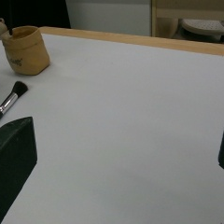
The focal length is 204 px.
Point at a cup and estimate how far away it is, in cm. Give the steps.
Pixel: (25, 50)
Opposite edges: (5, 53), (41, 34)
Size in pixels = √((41 − 5)² + (53 − 34)²) = 41 px
Physical size ≈ 7.8 cm
Depth = focal length × physical size / size in pixels = 204 × 7.8 / 41 = 38.8 cm
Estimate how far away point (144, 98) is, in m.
0.312
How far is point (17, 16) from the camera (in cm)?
121.7
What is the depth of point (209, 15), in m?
1.263
